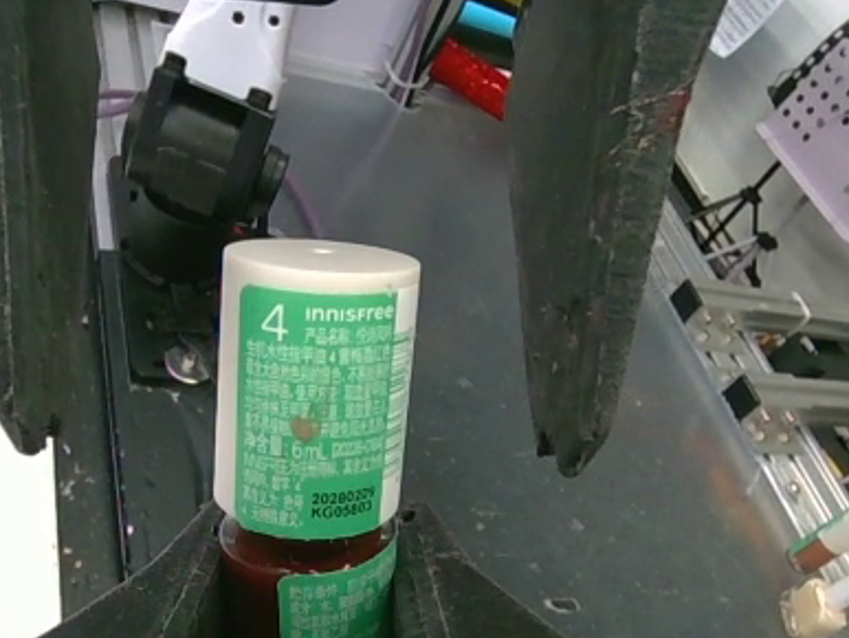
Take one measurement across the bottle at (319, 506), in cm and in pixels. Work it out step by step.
Real size ≈ 2.2 cm
Edge pixels: (216, 499), (394, 512)
Size in pixels = √((394 − 216)² + (512 − 499)²) = 178 px
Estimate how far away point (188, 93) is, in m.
0.447
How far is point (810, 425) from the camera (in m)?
0.770
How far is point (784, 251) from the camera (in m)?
2.437
